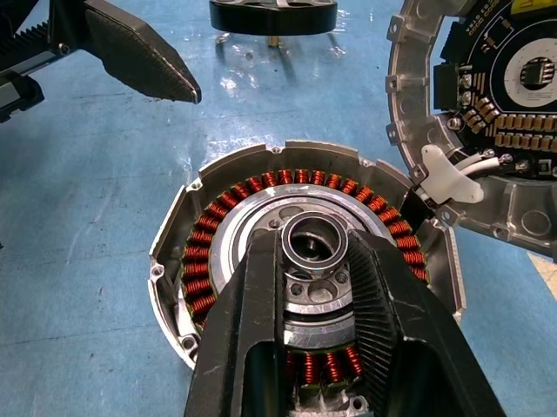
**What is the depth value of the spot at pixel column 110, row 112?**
I'd estimate 20.3 cm.

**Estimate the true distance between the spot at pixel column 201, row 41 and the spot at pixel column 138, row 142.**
Estimated: 11.2 cm.

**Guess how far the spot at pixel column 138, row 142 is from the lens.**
Roughly 18.7 cm.

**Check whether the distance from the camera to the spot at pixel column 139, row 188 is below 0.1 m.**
nope

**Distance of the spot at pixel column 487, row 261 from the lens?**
Close to 14.3 cm.

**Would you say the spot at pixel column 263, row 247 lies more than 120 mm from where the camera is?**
nope

